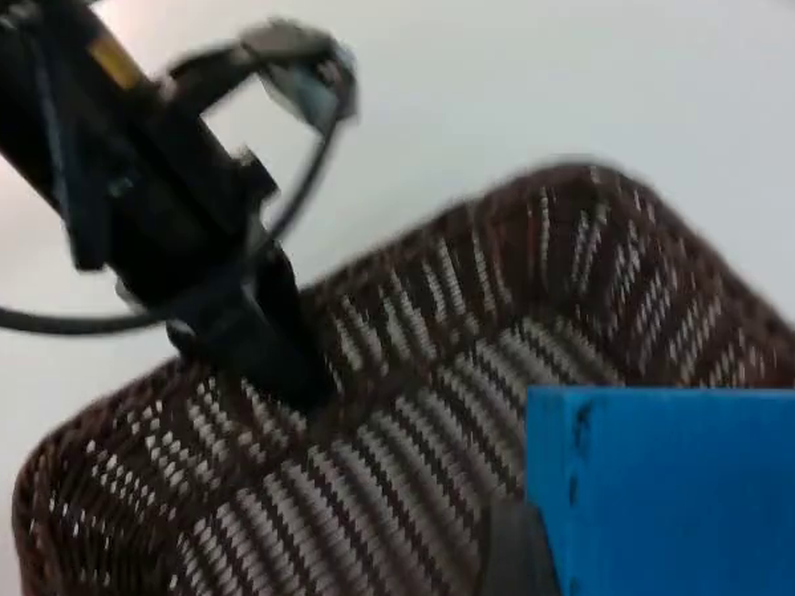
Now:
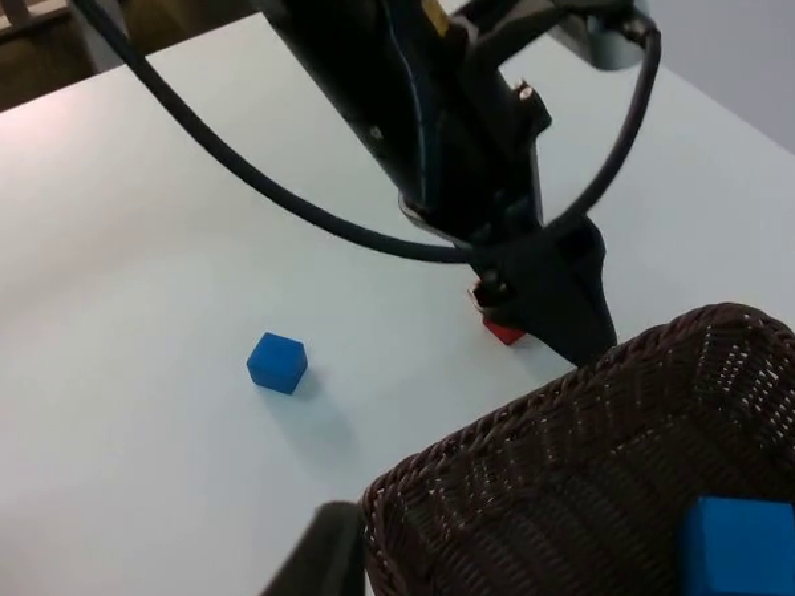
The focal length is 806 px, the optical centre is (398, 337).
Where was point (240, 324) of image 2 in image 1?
hidden
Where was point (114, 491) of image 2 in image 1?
hidden
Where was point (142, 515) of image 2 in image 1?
hidden
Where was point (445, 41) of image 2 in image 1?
moved
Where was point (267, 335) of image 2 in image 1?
hidden
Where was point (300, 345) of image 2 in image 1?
hidden
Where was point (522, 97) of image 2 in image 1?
moved
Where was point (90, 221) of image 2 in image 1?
hidden
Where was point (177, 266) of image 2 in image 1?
hidden
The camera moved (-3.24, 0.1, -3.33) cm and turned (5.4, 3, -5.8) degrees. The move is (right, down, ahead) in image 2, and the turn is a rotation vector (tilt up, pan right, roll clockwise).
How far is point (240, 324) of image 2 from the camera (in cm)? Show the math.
In image 1: hidden, so can't triangulate
Depth ≈ 59.9 cm
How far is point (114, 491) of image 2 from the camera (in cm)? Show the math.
In image 1: hidden, so can't triangulate
Depth ≈ 52.1 cm
